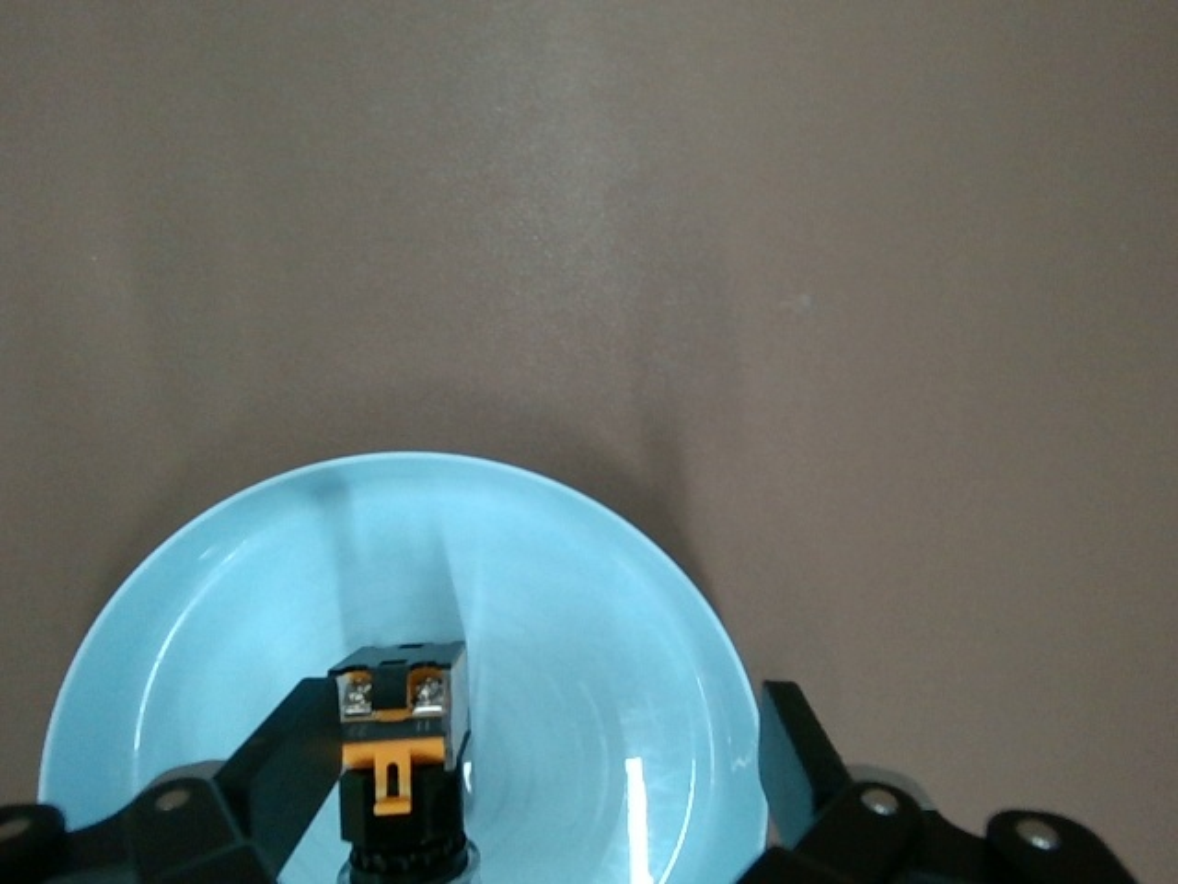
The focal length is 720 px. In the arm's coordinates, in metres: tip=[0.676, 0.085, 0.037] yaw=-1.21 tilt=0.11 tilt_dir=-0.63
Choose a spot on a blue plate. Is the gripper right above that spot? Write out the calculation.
Blue plate: pixel (615, 719)
Going straight down, the gripper lands at: (547, 667)
Error right in the image ~ 0.019 m
Error up in the image ~ -0.015 m
Image right, in the arm's axes = (cos(yaw), sin(yaw)) = (cos(-1.21), sin(-1.21)) = (0.353, -0.936)
Image up, in the arm's axes = (-sin(yaw), cos(yaw)) = (0.936, 0.353)
Move = error right * image right + error up * image up = 0.019 * (0.353, -0.936) + (-0.015) * (0.936, 0.353) = (-0.007, -0.023) m
Goal = tip + move = (0.676, 0.085) + (-0.007, -0.023) = (0.669, 0.062) m
Distance to move = sqrt((-0.007)**2 + (-0.023)**2) = 0.024 m
Lined up (within 0.02 m)? 0.024 >= 0.02, so no
